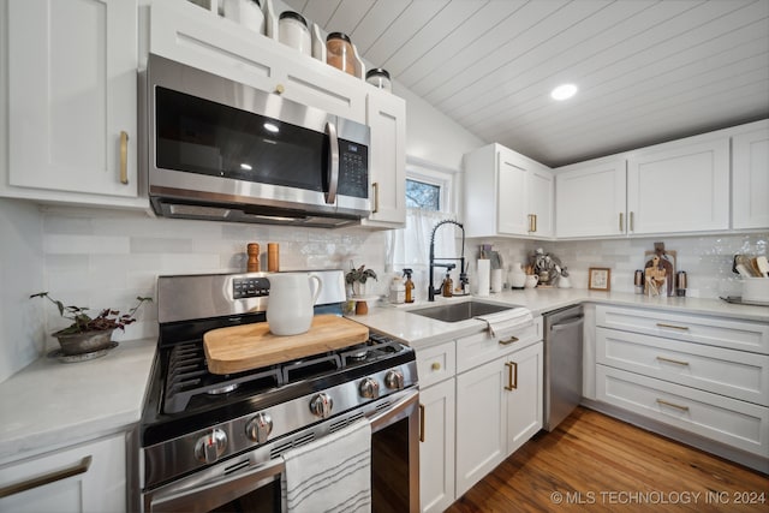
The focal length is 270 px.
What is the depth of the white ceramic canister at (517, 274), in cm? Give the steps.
Edge pixels: (516, 262), (516, 288)
Actual size ≈ 25.2 cm
Size in the image = 288 - 262 = 26 px
Distance = focal length * actual size / size in the image = 270 * 25.2 / 26 = 261.7 cm
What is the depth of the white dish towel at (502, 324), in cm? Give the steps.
Edge pixels: (486, 327), (533, 315)
Actual size ≈ 26.4 cm
Size in the image = sqrt((533 - 486)^2 + (327 - 315)^2) = 49 px
Distance = focal length * actual size / size in the image = 270 * 26.4 / 49 = 145.5 cm
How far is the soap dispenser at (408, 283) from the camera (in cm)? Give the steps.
Edge pixels: (409, 268), (409, 303)
Actual size ≈ 23.4 cm
Size in the image = 303 - 268 = 35 px
Distance = focal length * actual size / size in the image = 270 * 23.4 / 35 = 180.5 cm
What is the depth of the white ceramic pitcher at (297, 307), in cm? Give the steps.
Edge pixels: (293, 272), (293, 335)
Actual size ≈ 22.5 cm
Size in the image = 335 - 272 = 63 px
Distance = focal length * actual size / size in the image = 270 * 22.5 / 63 = 96.4 cm
